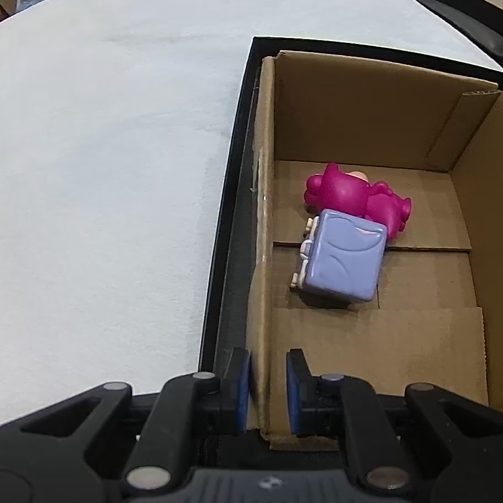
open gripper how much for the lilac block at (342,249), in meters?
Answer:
0.044
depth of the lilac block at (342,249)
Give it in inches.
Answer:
8.5
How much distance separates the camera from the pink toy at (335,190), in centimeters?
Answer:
24.1
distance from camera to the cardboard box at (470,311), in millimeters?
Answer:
242
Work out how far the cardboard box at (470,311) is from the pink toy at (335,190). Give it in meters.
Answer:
0.118
